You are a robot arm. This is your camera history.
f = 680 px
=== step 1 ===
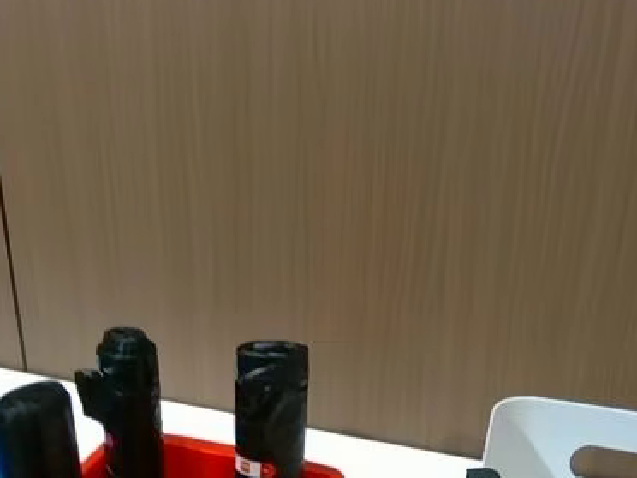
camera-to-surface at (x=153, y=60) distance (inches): 23
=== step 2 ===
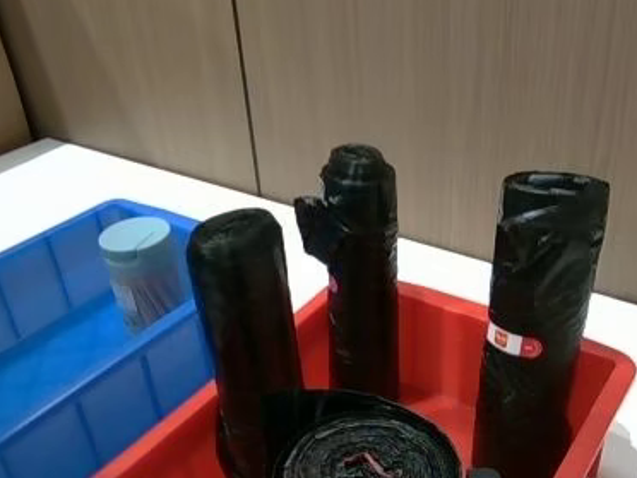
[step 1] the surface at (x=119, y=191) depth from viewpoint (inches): 25
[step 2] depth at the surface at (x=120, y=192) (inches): 28
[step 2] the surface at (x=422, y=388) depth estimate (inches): 16
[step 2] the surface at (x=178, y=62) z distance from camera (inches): 27
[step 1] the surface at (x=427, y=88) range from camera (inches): 21
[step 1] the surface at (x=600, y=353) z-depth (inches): 21
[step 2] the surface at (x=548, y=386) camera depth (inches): 12
